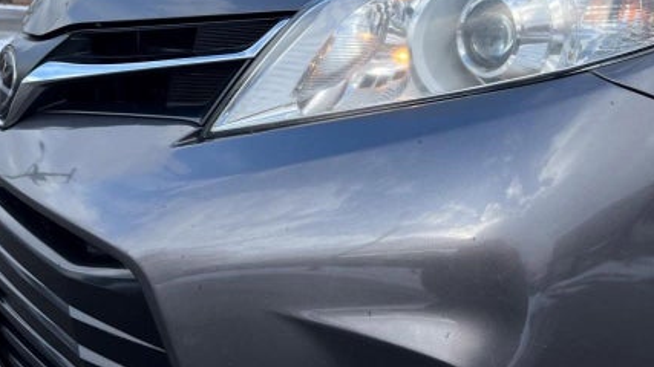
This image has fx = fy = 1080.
Depth to the chrome grille trim at [141, 66], please. (in millimetres) Roughly is fine. Format: JSON
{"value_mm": 1170}
Report the depth value at the front grille at [153, 84]. (in millimetres) Roughly is fine. Format: JSON
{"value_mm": 1168}
Give me the range from the camera to the headlight lens at [503, 20]. (in millimetres) Roughly is fine. Format: JSON
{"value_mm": 1020}
